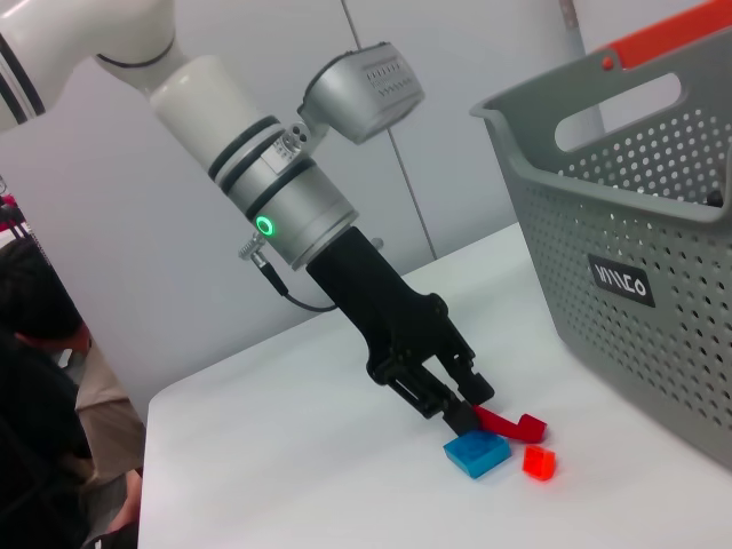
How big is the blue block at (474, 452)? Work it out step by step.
Real size ≈ 3.4 cm
Edge pixels: (456, 464), (499, 437)
Apparent size = sqrt((499 - 456)^2 + (464 - 437)^2) = 51 px
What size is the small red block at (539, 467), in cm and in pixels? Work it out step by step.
Real size ≈ 1.9 cm
Edge pixels: (539, 447), (539, 479)
Apparent size = 479 - 447 = 32 px
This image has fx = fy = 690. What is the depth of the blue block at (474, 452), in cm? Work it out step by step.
Distance from the camera = focal length * real size / apparent size = 690 * 3.4 / 51 = 46.0 cm
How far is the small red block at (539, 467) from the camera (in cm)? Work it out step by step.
Distance from the camera = focal length * real size / apparent size = 690 * 1.9 / 32 = 41.0 cm
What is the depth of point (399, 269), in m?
0.855
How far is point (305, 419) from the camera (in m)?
0.595
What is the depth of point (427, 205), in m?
0.845
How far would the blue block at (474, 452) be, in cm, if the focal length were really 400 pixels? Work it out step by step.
Distance from the camera = focal length * real size / apparent size = 400 * 3.4 / 51 = 26.7 cm
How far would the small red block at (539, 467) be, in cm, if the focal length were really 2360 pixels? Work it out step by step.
Distance from the camera = focal length * real size / apparent size = 2360 * 1.9 / 32 = 140.1 cm
